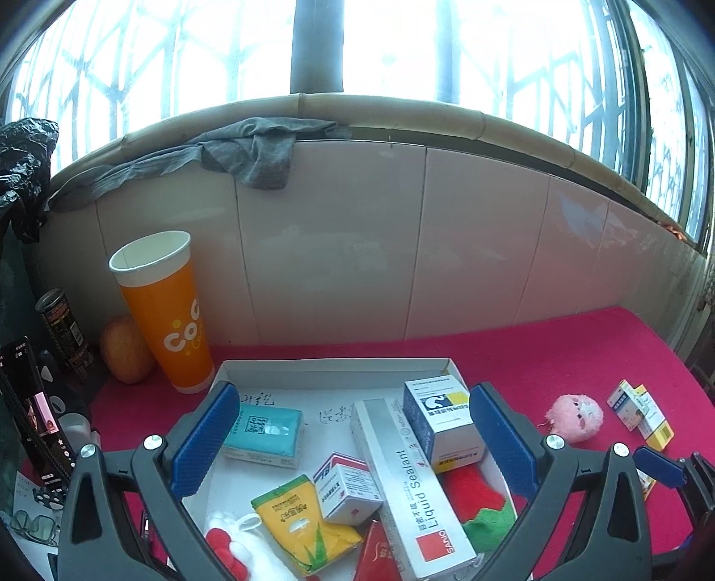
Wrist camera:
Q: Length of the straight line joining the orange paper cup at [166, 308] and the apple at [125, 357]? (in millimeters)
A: 116 millimeters
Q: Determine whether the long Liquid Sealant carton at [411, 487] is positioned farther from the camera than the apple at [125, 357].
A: Nope
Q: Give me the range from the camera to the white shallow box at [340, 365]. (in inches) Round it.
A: 11 inches
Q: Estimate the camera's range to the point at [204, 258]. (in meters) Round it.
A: 0.27 meters
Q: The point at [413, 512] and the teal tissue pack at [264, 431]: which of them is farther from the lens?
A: The teal tissue pack at [264, 431]
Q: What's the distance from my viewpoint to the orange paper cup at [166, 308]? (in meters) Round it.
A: 0.20 meters
